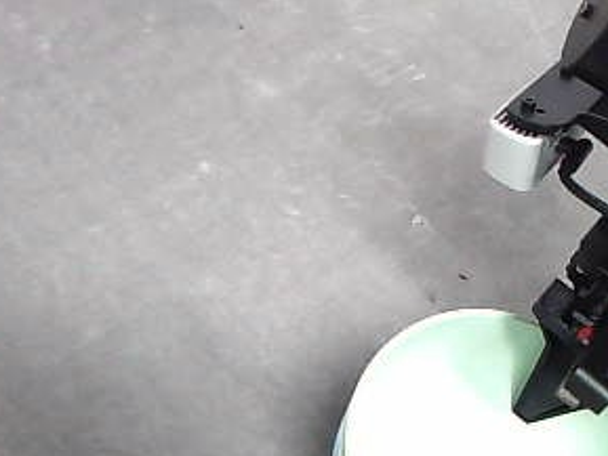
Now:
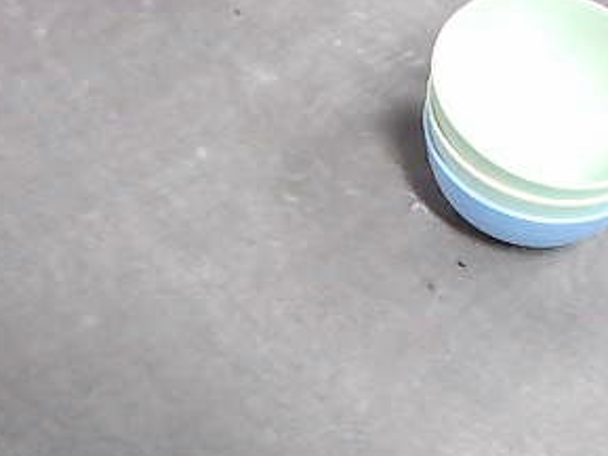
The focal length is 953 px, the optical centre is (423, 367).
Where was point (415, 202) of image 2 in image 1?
[416, 216]
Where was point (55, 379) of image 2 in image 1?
[58, 392]
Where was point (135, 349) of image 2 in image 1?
[137, 362]
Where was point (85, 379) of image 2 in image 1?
[87, 391]
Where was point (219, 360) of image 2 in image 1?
[221, 372]
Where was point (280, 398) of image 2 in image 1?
[282, 410]
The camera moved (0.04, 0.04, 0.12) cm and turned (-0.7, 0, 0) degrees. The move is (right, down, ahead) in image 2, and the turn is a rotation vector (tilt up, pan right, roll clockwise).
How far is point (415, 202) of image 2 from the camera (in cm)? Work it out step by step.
Match in image 1: (416, 216)
Lens distortion: small
With the camera's turn undone = (416, 216) rotated by (0.7, 0, 0) degrees = (416, 204)
Disparity in y = 204 - 202 = 2 px, too small to triangulate
Depth ≈ 57.6 cm
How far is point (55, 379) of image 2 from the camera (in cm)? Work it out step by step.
Match in image 1: (58, 392)
Lens distortion: small
With the camera's turn undone = (58, 392) rotated by (0.7, 0, 0) degrees = (58, 380)
Disparity in x = 58 - 55 = 3 px, too small to triangulate
Depth ≈ 48.9 cm
